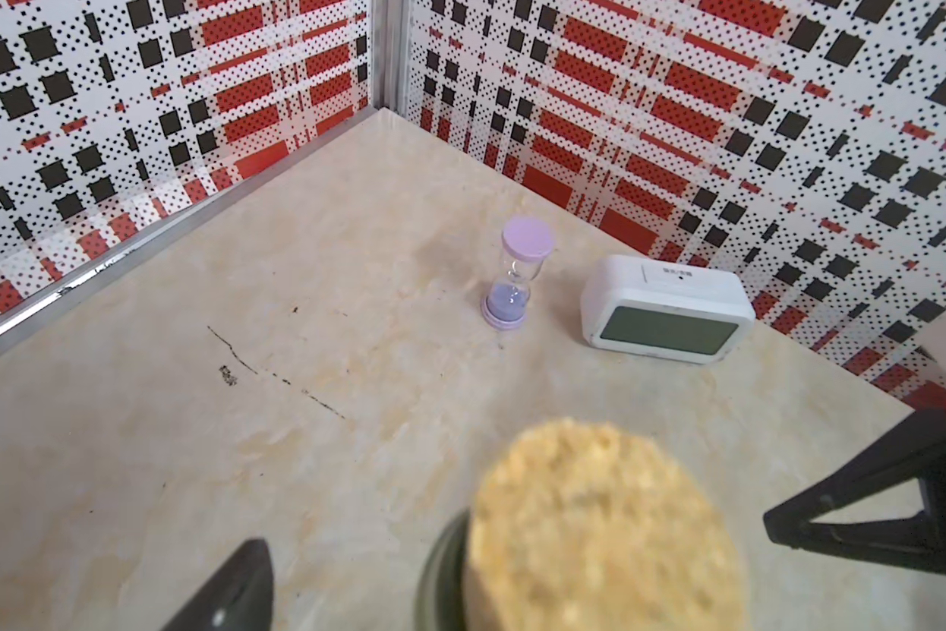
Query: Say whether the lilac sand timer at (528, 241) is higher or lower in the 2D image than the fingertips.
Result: Higher
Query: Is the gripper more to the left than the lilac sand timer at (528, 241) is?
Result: Yes
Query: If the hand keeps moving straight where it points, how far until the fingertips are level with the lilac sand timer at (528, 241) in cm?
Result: 32.5
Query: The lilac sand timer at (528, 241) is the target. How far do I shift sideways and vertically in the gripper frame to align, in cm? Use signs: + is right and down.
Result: [7.1, 7.8]
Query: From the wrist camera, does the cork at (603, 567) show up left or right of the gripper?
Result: right
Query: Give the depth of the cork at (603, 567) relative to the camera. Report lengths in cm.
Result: 4.6
